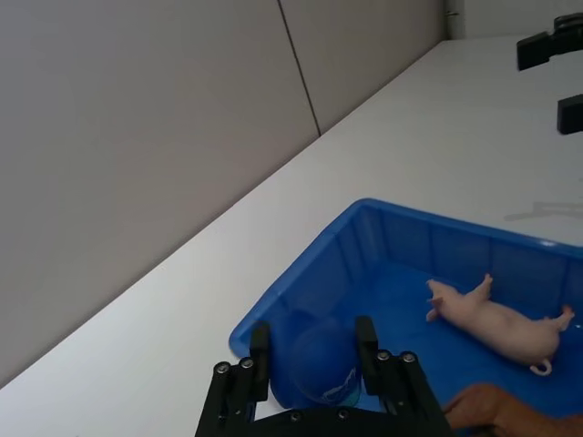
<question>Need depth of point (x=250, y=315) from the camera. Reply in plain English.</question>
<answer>Maybe 27.1 cm.</answer>
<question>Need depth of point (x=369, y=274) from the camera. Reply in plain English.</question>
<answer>Maybe 35.4 cm.</answer>
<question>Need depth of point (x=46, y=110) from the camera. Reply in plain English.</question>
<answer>Maybe 36.3 cm.</answer>
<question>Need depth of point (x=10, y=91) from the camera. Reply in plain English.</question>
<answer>Maybe 34.0 cm.</answer>
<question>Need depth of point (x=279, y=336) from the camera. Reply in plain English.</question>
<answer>Maybe 17.5 cm.</answer>
